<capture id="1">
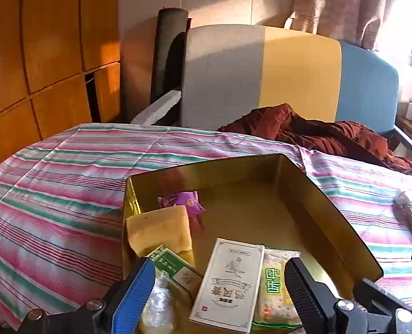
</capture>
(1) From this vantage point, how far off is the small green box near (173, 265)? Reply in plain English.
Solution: The small green box near (173, 265) appears at a camera distance of 22.1 cm.
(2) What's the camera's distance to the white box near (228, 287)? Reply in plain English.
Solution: As far as I can tell, the white box near (228, 287) is 17.5 cm from the camera.
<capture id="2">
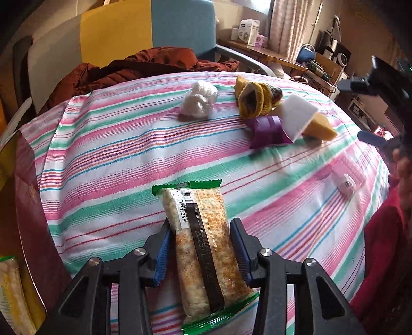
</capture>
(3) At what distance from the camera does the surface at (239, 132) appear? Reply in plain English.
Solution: Relative to the camera, the surface at (239, 132) sits at a depth of 20.7 cm.
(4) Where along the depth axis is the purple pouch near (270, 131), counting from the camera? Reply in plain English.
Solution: From where the picture was taken, the purple pouch near (270, 131) is about 18.0 cm away.
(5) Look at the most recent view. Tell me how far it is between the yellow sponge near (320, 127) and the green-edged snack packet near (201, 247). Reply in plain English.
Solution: As the crow flies, the yellow sponge near (320, 127) to the green-edged snack packet near (201, 247) is 26.9 cm.
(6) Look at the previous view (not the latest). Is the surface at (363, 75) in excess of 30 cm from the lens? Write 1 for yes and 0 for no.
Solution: 1
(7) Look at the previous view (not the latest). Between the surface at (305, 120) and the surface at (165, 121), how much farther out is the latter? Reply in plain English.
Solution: The range offset of the surface at (165, 121) beyond the surface at (305, 120) is 50.1 cm.
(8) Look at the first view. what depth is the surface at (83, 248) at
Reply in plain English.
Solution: The estimated depth of the surface at (83, 248) from the camera is 27.9 cm.
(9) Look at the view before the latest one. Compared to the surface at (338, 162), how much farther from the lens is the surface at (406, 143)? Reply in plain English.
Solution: Along the optical axis, the surface at (406, 143) lies beyond the surface at (338, 162) by 27.5 cm.
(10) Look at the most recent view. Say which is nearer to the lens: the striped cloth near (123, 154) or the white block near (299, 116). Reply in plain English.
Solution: The striped cloth near (123, 154) and the white block near (299, 116) differ in depth, and the closer of them is the striped cloth.
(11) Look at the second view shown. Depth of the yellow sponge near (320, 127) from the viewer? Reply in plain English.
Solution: From where the picture was taken, the yellow sponge near (320, 127) is about 20.6 cm away.
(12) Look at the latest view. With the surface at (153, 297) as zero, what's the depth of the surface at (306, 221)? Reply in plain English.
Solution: The depth of the surface at (306, 221) exceeds that of the surface at (153, 297) by 4.9 cm.
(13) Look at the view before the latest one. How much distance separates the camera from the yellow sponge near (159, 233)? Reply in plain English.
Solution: Relative to the camera, the yellow sponge near (159, 233) sits at a depth of 24.3 cm.
